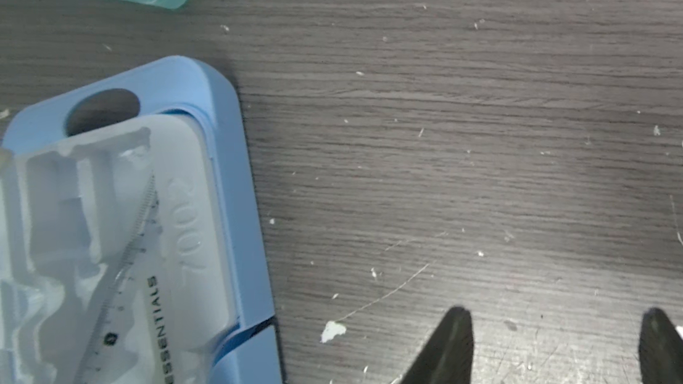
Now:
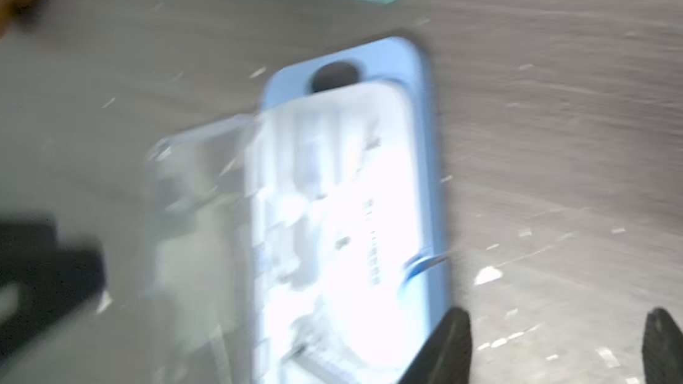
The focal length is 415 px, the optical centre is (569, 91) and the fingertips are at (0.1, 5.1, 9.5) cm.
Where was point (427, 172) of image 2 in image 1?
[233, 221]
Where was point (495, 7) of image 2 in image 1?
[314, 5]
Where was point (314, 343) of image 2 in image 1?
out of view
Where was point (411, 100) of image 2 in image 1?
[206, 133]
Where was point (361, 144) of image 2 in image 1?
[141, 193]
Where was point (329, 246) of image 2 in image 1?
[97, 343]
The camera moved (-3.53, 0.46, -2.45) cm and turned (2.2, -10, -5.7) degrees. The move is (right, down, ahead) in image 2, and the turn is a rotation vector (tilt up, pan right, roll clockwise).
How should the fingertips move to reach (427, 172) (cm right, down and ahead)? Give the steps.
Same point in image 1: (233, 221)
Lens distortion: small
Without the rotation = (233, 221) rotated by (-2.2, 10, 5.7) degrees = (326, 195)
Shift in x = 326 - 427 = -101 px
Pixels from centre = 326 - 569 = -243 px
Depth = (focal length * move right - pixels from centre * move ahead) / shift = (415 * (-3.53) - (-243) * (-2.45)) / (-101) = (-1464.95 - 595.35) / (-101) = -2060.3 / (-101) = 20.4 cm
Right of the camera ≈ -6.9 cm
Down from the camera ≈ 3.7 cm
Offset = (right, down, depth) - fingertips = (-6.9, 3.7, 20.4) - (0.1, 5.1, 9.5) = (-7.0, -1.4, 10.9) cm
If I closed now, would that point be between the fingertips? no
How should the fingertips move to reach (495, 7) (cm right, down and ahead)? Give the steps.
Same point in image 1: (314, 5)
Lens distortion: small
Without the rotation = (314, 5) rotated by (-2.2, 10, 5.7) degrees = (414, 9)
Shift in x = 414 - 495 = -81 px
Pixels from centre = 414 - 569 = -155 px
Depth = (focal length * move right - pixels from centre * move ahead) / shift = (415 * (-3.53) - (-155) * (-2.45)) / (-81) = (-1464.95 - 379.75) / (-81) = -1844.7 / (-81) = 22.8 cm
Right of the camera ≈ -4.0 cm
Down from the camera ≈ -4.3 cm
Offset = (right, down, depth) - fingertips = (-4.0, -4.3, 22.8) - (0.1, 5.1, 9.5) = (-4.1, -9.4, 13.3) cm
If I closed now, would that point be between the fingertips? no
